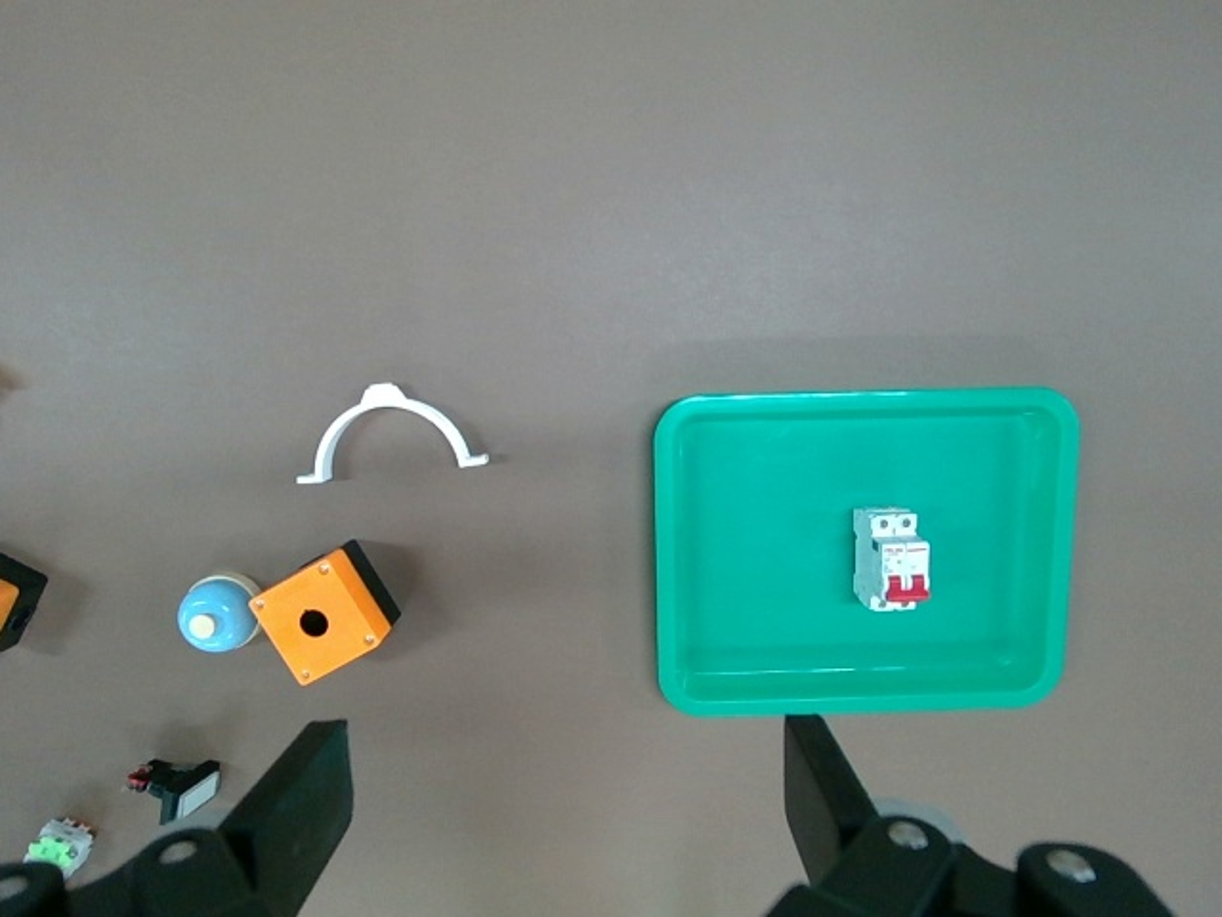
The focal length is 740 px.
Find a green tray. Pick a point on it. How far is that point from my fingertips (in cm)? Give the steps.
Where the fingertips would meet: pixel (566, 730), depth ≈ 16.4 cm
Green tray: pixel (760, 476), depth ≈ 60.5 cm
Forward = object depth − fingertip depth = 60.5 − 16.4 = 44.1 cm
Right of the fingertips ≈ 13.0 cm
Down from the fingertips ≈ -4.7 cm
Distance = √(forward² + right² + down²) = √(44.1² + 13.0² + (-4.7)²) = 46.2 cm
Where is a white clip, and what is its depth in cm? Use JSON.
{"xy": [379, 396], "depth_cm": 57.9}
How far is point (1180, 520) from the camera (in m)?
0.610
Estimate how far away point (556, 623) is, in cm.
62.4
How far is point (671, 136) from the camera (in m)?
0.563
